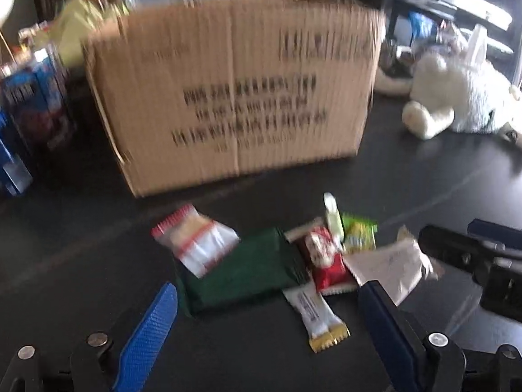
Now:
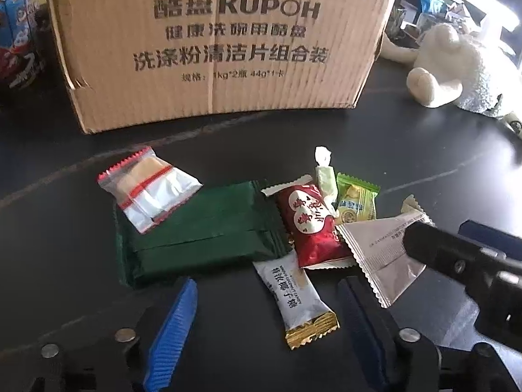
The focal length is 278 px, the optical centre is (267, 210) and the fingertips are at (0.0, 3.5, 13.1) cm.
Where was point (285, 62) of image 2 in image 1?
[293, 127]
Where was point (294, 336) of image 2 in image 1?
[316, 342]
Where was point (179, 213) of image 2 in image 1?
[225, 261]
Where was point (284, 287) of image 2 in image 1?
[306, 307]
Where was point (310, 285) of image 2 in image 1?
[326, 304]
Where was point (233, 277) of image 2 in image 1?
[267, 303]
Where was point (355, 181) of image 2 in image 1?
[358, 219]
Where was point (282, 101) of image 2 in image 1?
[294, 158]
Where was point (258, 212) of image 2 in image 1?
[283, 254]
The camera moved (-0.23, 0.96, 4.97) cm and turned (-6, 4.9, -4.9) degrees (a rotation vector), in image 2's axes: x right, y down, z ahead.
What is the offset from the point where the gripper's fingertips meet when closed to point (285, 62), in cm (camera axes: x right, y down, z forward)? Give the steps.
In image 1: (293, 127)
Lens distortion: too large to triangulate
Depth ~ 17.6 cm
Right of the camera ~ 1.2 cm
Down from the camera ~ -10.4 cm
From the fingertips = (right, down, depth) - fingertips = (1.2, -10.4, 17.6) - (0.0, 3.5, 13.1) = (1.2, -13.9, 4.5) cm
Would the fingertips close on that exact spot? no
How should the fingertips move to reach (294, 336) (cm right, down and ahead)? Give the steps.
In image 1: (316, 342)
Lens distortion: too large to triangulate
Depth ~ 12.1 cm
Right of the camera ~ 1.2 cm
Down from the camera ~ 5.9 cm
From the fingertips = (right, down, depth) - fingertips = (1.2, 5.9, 12.1) - (0.0, 3.5, 13.1) = (1.2, 2.4, -1.0) cm
Would the fingertips close on that exact spot? no
